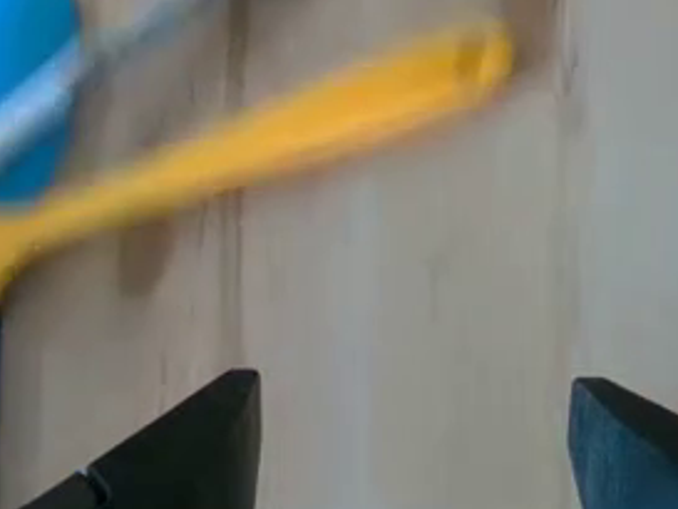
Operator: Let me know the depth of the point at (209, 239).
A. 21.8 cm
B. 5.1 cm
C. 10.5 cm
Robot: A
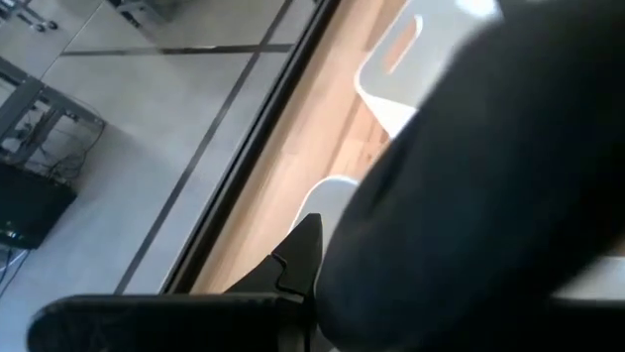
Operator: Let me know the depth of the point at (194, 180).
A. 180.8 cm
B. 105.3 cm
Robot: A
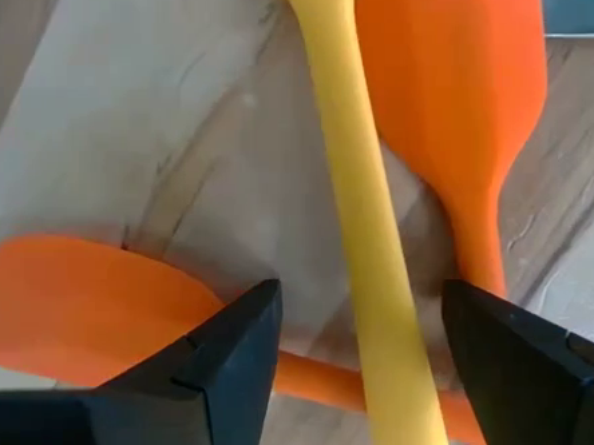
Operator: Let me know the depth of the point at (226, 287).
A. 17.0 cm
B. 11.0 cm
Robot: B
